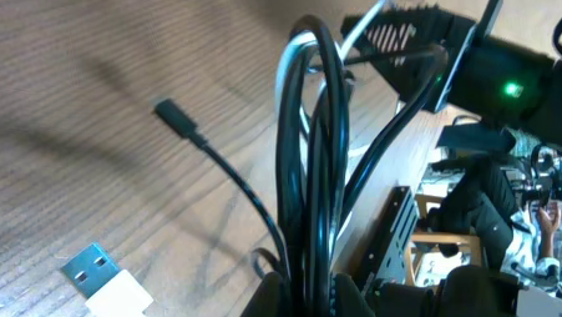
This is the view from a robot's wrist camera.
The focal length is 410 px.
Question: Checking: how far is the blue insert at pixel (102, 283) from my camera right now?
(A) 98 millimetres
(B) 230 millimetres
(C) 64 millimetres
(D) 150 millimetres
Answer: (B)

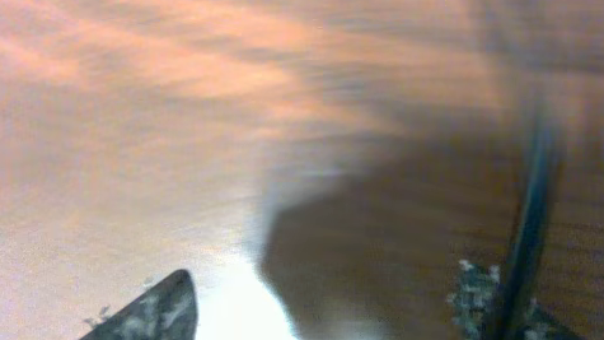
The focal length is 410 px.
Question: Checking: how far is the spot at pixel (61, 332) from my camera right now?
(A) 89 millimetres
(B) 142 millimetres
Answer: (B)

